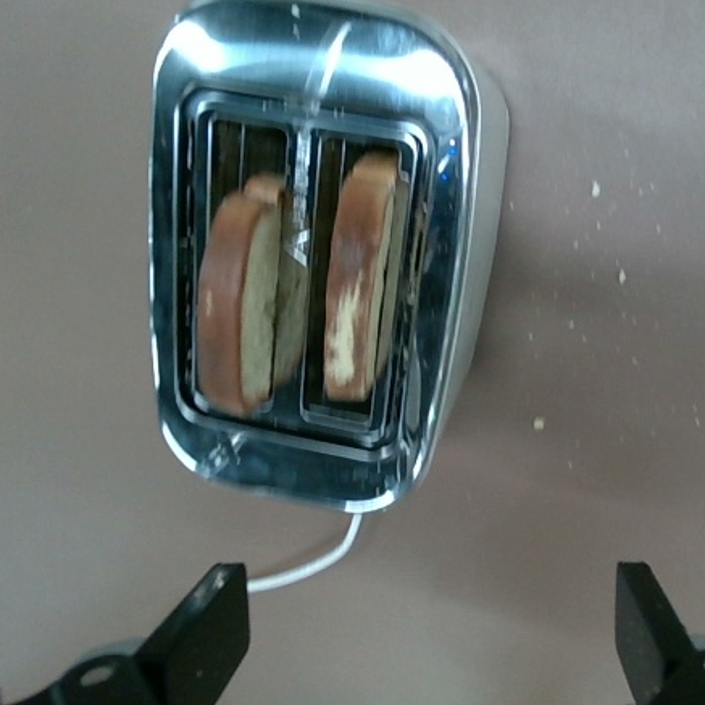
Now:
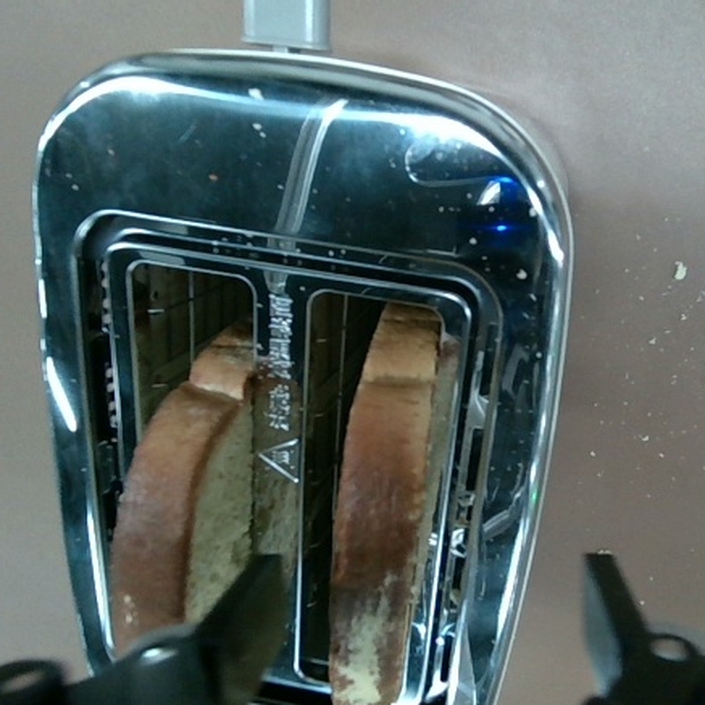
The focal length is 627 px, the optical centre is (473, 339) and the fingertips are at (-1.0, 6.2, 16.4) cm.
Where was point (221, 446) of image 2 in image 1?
[264, 221]
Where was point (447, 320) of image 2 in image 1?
[403, 159]
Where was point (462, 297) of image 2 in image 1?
[413, 143]
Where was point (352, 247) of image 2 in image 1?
[348, 108]
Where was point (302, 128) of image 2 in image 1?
[322, 33]
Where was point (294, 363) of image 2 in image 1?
[309, 185]
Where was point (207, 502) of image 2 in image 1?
[255, 251]
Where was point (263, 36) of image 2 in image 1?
out of view
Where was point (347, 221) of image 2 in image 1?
[346, 91]
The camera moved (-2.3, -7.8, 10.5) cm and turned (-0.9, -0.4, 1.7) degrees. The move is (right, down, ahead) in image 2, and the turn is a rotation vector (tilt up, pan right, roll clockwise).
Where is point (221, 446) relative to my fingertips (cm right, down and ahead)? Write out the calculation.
In image 1: (264, 221)
Lens distortion: small
Without the rotation = (264, 221) rotated by (0.9, 0.4, -1.7) degrees = (265, 217)
Disparity in y = 217 - 446 = -229 px
Pixels from centre = 217 - 339 = -122 px
Depth = (focal length * move down - pixels from centre * move ahead) / disparity = (627 * (-7.8) - (-122) * 10.5) / (-229) = (-4890.6 - (-1281)) / (-229) = -3609.6 / (-229) = 15.8 cm
Right of the camera = (x - centre x) * depth / focal length = (221 - 473) * 15.8 / 627 = -6.4 cm
Down from the camera = (y - centre y) * depth / focal length = (446 - 339) * 15.8 / 627 = 2.7 cm
From the fingertips = (right, down, depth) - fingertips = (-6.4, 2.7, 15.8) - (-1.0, 6.2, 16.4) = (-5.4, -3.5, -0.6) cm
Would closing now pinch that exact spot? no
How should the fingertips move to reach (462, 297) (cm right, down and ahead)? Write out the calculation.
In image 1: (413, 143)
Lens distortion: small
Without the rotation = (413, 143) rotated by (0.9, 0.4, -1.7) degrees = (411, 134)
Disparity in y = 134 - 297 = -163 px
Pixels from centre = 134 - 339 = -205 px
Depth = (focal length * move down - pixels from centre * move ahead) / disparity = (627 * (-7.8) - (-205) * 10.5) / (-163) = (-4890.6 - (-2152.5)) / (-163) = -2738.1 / (-163) = 16.8 cm
Right of the camera = (x - centre x) * depth / focal length = (462 - 473) * 16.8 / 627 = -0.3 cm
Down from the camera = (y - centre y) * depth / focal length = (297 - 339) * 16.8 / 627 = -1.1 cm
From the fingertips = (right, down, depth) - fingertips = (-0.3, -1.1, 16.8) - (-1.0, 6.2, 16.4) = (0.7, -7.3, 0.4) cm
Would closing now pinch that exact spot? no
